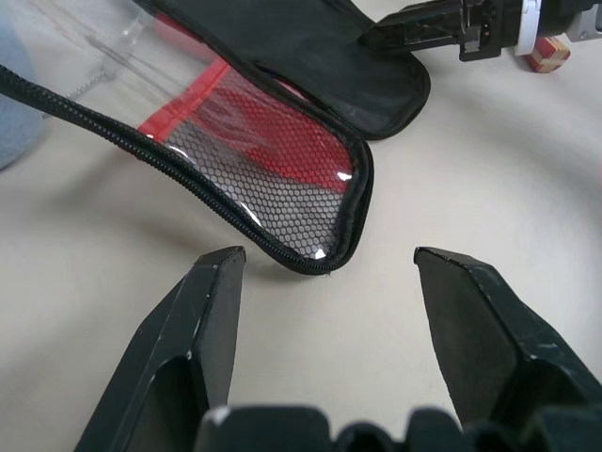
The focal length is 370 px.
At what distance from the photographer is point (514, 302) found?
0.069 metres

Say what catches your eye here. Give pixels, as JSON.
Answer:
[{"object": "case", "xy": [283, 201]}]

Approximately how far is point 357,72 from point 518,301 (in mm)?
244

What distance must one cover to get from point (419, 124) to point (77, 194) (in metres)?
0.227

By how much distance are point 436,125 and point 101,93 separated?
224 millimetres

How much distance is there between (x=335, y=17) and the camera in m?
0.305

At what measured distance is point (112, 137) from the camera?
125 millimetres

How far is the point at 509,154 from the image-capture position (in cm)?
28.1

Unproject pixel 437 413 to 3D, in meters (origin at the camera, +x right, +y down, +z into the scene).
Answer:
(0.020, 0.028, 0.055)

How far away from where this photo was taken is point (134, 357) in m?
0.061

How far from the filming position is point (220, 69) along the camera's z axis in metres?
0.222

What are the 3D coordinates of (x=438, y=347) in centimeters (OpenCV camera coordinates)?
(3.3, 2.9, 8.9)

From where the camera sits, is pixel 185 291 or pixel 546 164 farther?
pixel 546 164

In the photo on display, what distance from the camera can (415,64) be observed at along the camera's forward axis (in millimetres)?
294

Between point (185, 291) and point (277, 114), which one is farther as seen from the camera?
point (277, 114)

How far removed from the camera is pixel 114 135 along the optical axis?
12.5 cm

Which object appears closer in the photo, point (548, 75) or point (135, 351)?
point (135, 351)

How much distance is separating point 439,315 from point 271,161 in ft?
0.441
